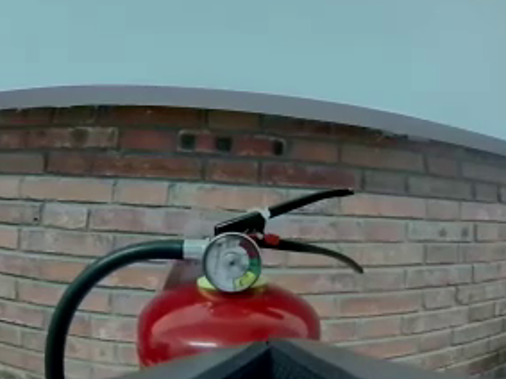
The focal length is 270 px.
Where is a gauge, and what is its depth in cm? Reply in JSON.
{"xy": [229, 254], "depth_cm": 16.5}
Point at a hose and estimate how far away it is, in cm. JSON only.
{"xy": [115, 261], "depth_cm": 16.5}
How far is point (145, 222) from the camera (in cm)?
53.5
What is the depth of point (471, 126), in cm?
50.0
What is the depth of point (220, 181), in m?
0.56
